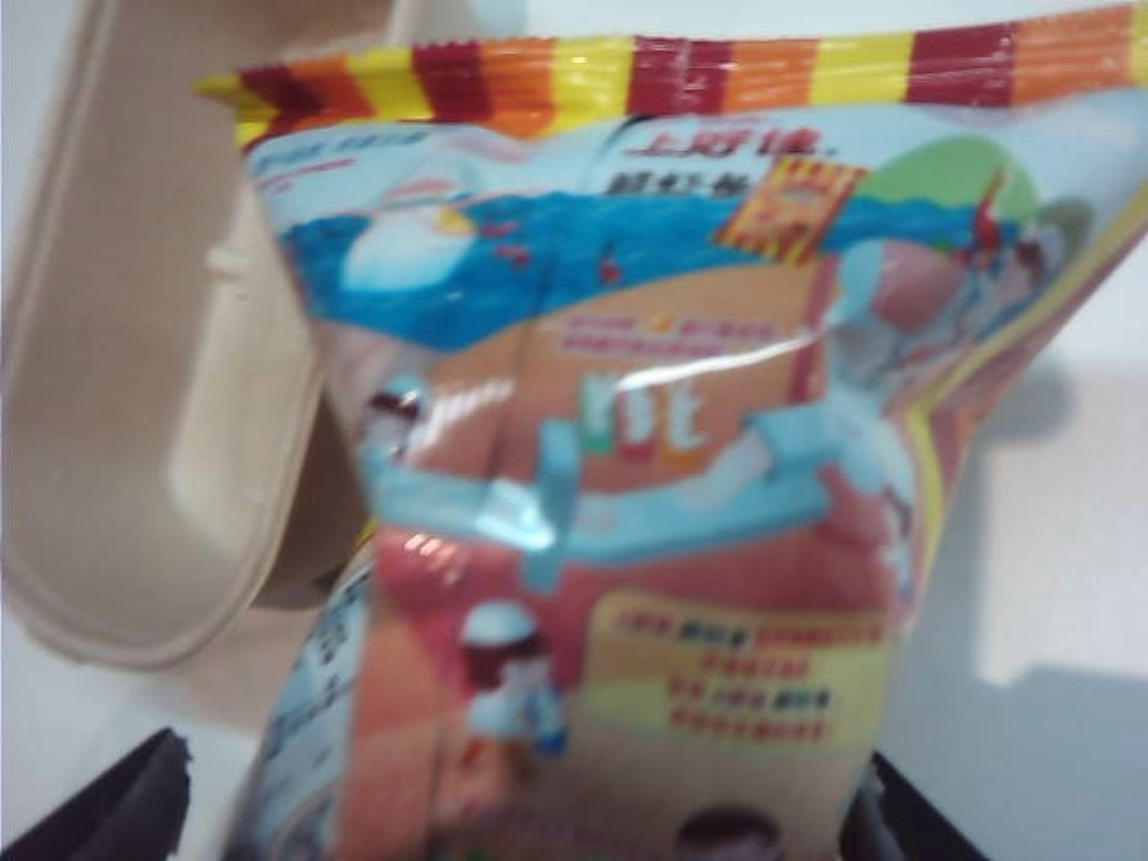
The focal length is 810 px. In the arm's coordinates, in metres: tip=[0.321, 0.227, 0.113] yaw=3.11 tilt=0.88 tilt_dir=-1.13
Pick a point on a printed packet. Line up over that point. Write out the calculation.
Printed packet: pixel (675, 313)
Spot straight below the gripper: (508, 745)
Offset right in the image ~ 0.029 m
Offset up in the image ~ 0.044 m
Image right, in the arm's axes = (cos(yaw), sin(yaw)) = (cos(3.11), sin(3.11)) = (-1.000, 0.032)
Image up, in the arm's axes = (-sin(yaw), cos(yaw)) = (-0.032, -1.000)
Move = offset right * image right + offset up * image up = 0.029 * (-1.000, 0.032) + 0.044 * (-0.032, -1.000) = (-0.030, -0.043) m
Target = tip + move = (0.321, 0.227) + (-0.030, -0.043) = (0.291, 0.184) m
Distance to move = sqrt((-0.030)**2 + (-0.043)**2) = 0.052 m
Lined up before moving (within 0.02 m)? 0.052 >= 0.02, so no
